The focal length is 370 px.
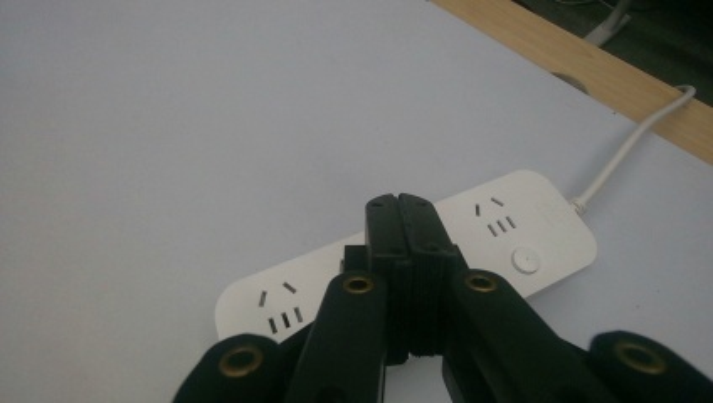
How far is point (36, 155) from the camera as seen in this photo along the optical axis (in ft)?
0.823

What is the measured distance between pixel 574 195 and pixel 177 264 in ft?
0.877

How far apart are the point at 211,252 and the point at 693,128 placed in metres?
0.393

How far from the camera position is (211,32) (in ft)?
1.072

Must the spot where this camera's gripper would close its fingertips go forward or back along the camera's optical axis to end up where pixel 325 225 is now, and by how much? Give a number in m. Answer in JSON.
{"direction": "forward", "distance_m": 0.123}

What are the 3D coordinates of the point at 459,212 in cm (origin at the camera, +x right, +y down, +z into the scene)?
(5.9, 0.6, 20.9)

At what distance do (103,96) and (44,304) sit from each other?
162 mm

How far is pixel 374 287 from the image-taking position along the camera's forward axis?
71 mm

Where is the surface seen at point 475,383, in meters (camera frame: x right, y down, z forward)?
(0.020, 0.031, 0.062)

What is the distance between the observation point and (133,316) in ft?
0.659

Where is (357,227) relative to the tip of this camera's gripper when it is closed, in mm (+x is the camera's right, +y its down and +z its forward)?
(-8, 10, 124)

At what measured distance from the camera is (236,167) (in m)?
0.255

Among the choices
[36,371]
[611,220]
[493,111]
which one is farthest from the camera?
[493,111]

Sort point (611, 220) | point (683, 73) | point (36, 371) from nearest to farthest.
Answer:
point (36, 371), point (611, 220), point (683, 73)

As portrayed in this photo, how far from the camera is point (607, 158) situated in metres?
0.274

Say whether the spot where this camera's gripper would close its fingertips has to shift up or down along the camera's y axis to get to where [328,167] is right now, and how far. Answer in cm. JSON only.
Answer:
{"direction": "up", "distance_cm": 3.1}

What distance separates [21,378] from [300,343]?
20.5 centimetres

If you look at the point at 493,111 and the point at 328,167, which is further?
the point at 493,111

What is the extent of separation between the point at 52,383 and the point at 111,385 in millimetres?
29

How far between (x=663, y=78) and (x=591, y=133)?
5.514ft

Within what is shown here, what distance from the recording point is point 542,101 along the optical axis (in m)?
0.301

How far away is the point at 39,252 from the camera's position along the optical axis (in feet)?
0.709

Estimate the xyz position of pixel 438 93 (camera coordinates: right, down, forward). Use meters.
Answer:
(0.068, -0.089, 0.302)

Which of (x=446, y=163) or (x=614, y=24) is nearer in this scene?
(x=446, y=163)

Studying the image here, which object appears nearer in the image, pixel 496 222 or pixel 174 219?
pixel 496 222

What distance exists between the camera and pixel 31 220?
0.742 feet

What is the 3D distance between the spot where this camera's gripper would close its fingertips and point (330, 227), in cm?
12.6
